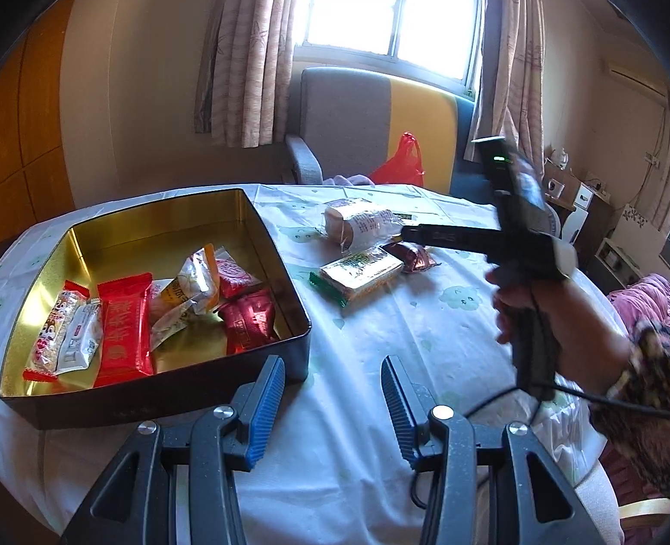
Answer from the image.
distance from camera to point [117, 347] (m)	0.15
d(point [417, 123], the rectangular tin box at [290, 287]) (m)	1.20
